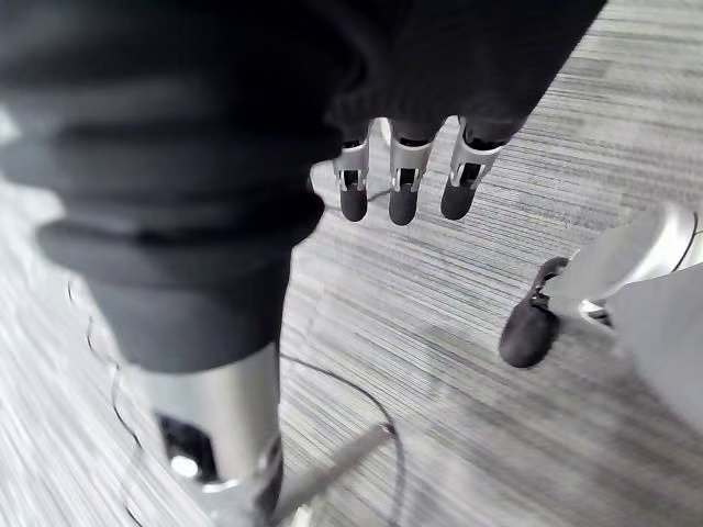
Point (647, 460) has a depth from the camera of 18 in.
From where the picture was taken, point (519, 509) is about 19 in away.
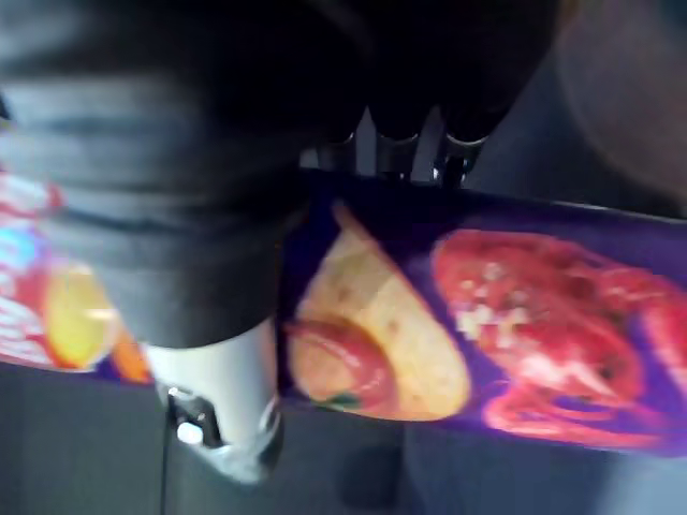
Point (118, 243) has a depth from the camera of 2 in.
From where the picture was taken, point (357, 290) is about 3 in away.
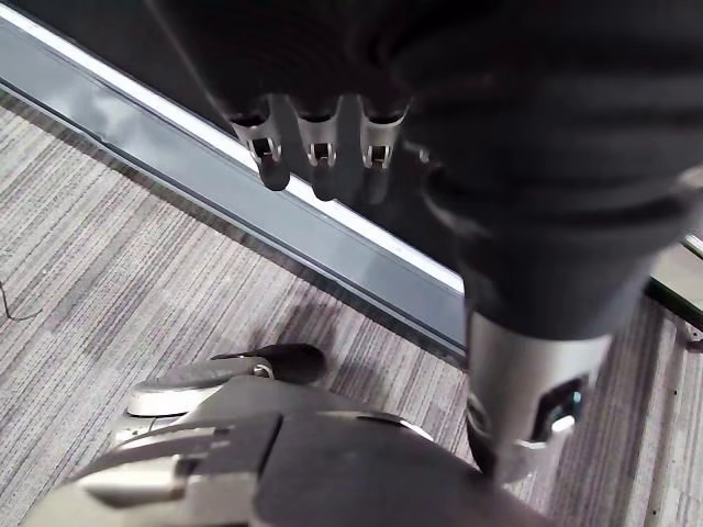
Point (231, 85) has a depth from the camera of 3 in.
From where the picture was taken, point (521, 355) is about 3 in away.
